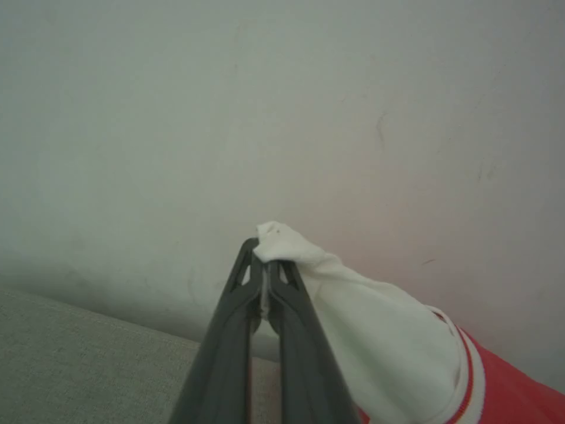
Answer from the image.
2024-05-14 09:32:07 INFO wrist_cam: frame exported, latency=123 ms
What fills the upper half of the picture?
A plain pale wall
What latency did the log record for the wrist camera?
123 ms
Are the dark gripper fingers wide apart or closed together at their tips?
Closed together
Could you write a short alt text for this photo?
Dark gripper fingers hold the tip of a white and red piece of fabric in front of a pale wall.
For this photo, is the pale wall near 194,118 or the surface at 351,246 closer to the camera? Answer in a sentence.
The closer one is the pale wall near 194,118.
